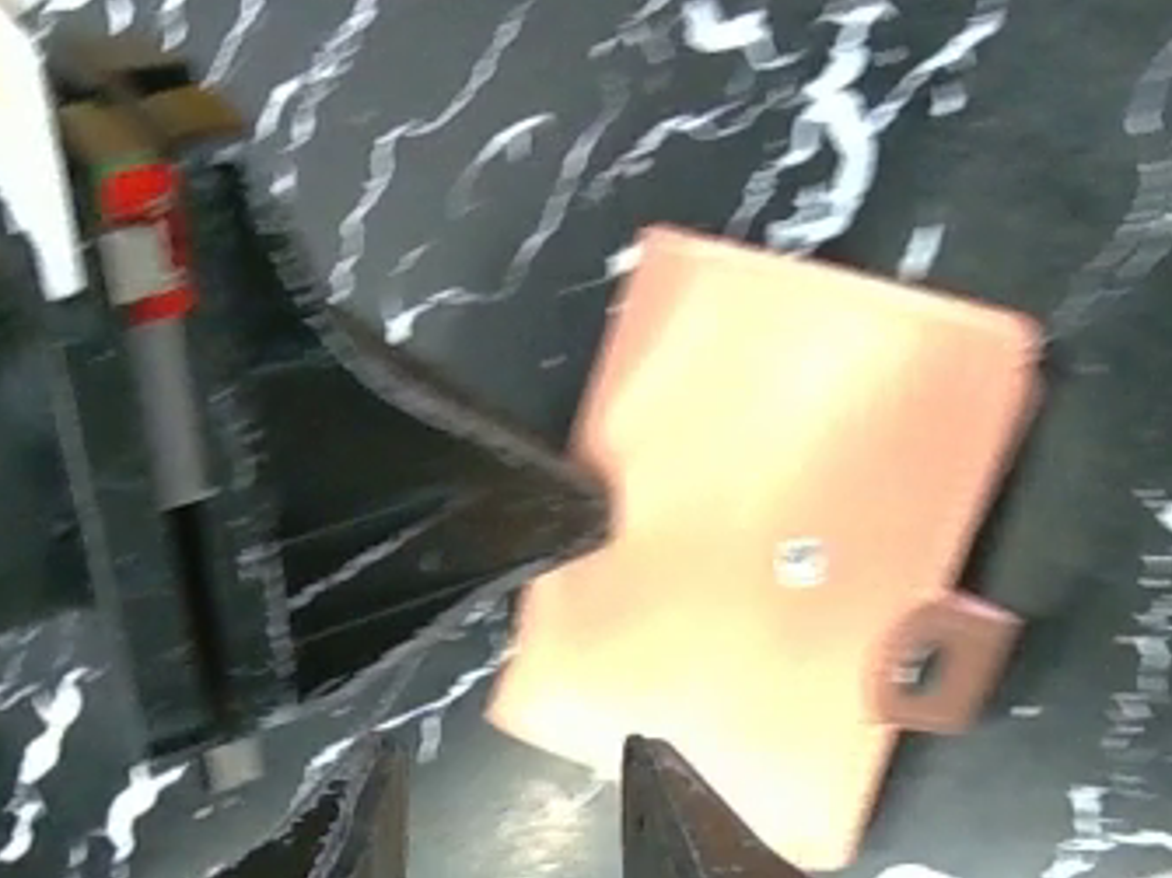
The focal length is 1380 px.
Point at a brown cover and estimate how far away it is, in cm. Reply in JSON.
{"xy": [795, 428], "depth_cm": 24.9}
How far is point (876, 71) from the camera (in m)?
0.256
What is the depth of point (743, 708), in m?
0.257
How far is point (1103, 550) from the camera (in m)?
0.239
